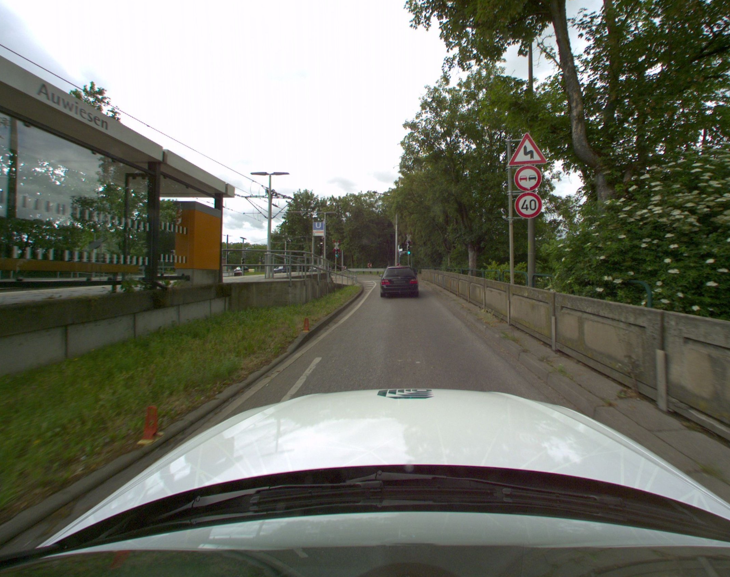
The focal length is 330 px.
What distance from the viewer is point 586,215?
7.50m

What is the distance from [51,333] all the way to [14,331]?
1.81 feet

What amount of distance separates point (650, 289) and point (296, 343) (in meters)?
7.31

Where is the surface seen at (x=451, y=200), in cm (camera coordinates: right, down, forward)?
(521, -517, 1903)

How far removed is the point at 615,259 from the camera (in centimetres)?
678

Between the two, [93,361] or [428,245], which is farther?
[428,245]

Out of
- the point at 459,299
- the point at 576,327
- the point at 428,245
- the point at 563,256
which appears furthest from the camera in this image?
the point at 428,245

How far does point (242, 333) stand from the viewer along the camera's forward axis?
662cm

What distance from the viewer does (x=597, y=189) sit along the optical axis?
7.95 m

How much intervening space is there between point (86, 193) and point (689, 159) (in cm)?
2998

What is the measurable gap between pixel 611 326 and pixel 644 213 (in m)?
5.30

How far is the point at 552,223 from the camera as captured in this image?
22206 mm

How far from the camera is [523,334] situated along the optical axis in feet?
20.0

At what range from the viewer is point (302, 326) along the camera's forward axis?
7.69m

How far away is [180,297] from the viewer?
7.50 meters

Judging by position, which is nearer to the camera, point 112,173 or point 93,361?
point 93,361

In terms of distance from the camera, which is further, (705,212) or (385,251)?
(385,251)

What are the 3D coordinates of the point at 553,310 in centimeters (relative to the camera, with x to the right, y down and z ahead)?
(296, 34, 495)

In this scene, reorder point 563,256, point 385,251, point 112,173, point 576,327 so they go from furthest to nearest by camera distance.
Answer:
point 385,251 → point 563,256 → point 112,173 → point 576,327

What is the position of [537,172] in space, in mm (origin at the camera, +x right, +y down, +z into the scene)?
(3878, -2548, 6921)

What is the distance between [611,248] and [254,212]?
2583 centimetres

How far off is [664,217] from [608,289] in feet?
6.18

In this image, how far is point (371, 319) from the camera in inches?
372
